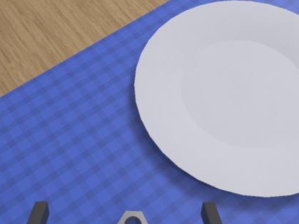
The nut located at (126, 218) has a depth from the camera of 26.0 cm.
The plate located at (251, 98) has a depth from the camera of 33.3 cm.
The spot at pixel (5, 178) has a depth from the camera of 29.0 cm.
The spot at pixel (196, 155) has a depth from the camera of 29.1 cm.
